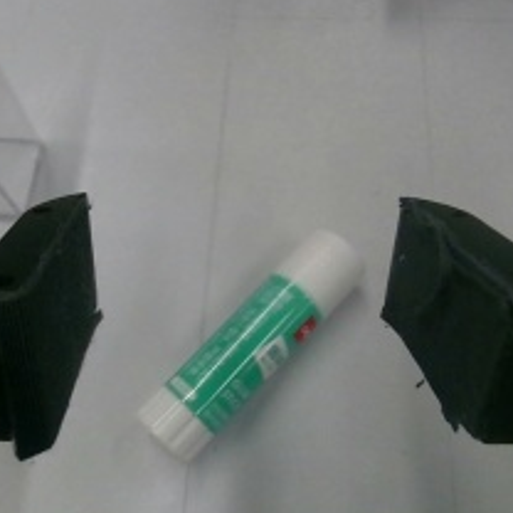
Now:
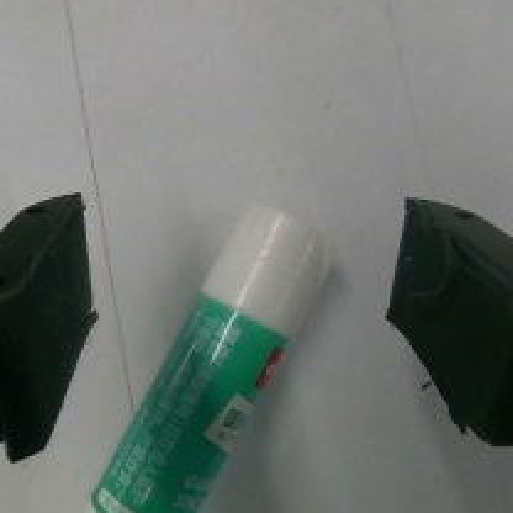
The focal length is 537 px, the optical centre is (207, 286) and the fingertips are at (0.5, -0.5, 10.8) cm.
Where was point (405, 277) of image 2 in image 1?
[399, 276]
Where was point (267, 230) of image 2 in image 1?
[318, 245]
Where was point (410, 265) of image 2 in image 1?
[404, 263]
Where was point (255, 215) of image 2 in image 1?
[313, 236]
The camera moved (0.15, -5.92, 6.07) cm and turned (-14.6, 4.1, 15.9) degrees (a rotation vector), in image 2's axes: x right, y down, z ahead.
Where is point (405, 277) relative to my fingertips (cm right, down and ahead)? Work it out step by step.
In image 1: (399, 276)
Lens distortion: small
Corrected for the turn = (399, 276) rotated by (14.6, -4.1, -15.9) degrees = (336, 89)
Parallax in y = 89 − 277 = -188 px
Pixels from centre = 89 − 286 = -197 px
Depth = (focal length × move down − pixels from centre × move ahead) / parallax = (537 × (-5.92) − (-197) × 6.07) / (-188) = (-3179.04 − (-1195.79)) / (-188) = -1983.25 / (-188) = 10.5 cm
Right of the camera = (x − centre x) × depth / focal length = (405 − 207) × 10.5 / 537 = 3.9 cm
Down from the camera = (y − centre y) × depth / focal length = (277 − 286) × 10.5 / 537 = -0.2 cm
Offset = (right, down, depth) − fingertips = (3.9, -0.2, 10.5) − (0.5, -0.5, 10.8) = (3.4, 0.3, -0.3) cm
Is that point where the fingertips would close? maybe
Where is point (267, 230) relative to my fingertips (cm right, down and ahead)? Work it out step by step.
In image 1: (318, 245)
Lens distortion: small
Corrected for the turn = (318, 245) rotated by (14.6, -4.1, -15.9) degrees = (248, 79)
Parallax in y = 79 − 230 = -151 px
Pixels from centre = 79 − 286 = -207 px
Depth = (focal length × move down − pixels from centre × move ahead) / parallax = (537 × (-5.92) − (-207) × 6.07) / (-151) = (-3179.04 − (-1256.49)) / (-151) = -1922.55 / (-151) = 12.7 cm
Right of the camera = (x − centre x) × depth / focal length = (267 − 207) × 12.7 / 537 = 1.4 cm
Down from the camera = (y − centre y) × depth / focal length = (230 − 286) × 12.7 / 537 = -1.3 cm
Offset = (right, down, depth) − fingertips = (1.4, -1.3, 12.7) − (0.5, -0.5, 10.8) = (0.9, -0.8, 1.9) cm
Is that point where the fingertips would close? no
